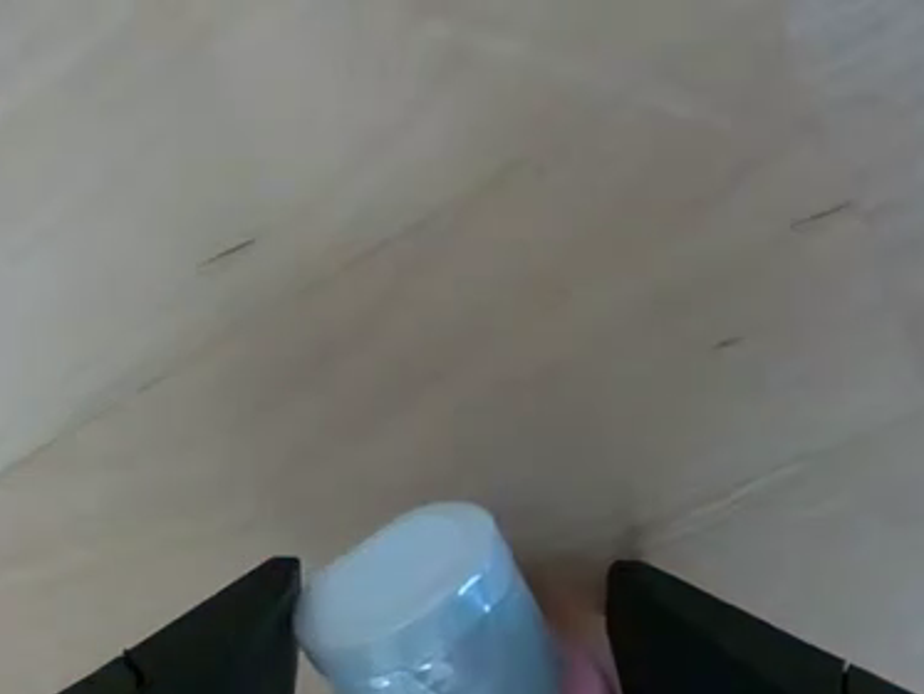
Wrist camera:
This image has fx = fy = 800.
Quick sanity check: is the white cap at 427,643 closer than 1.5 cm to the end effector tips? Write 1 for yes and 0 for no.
0
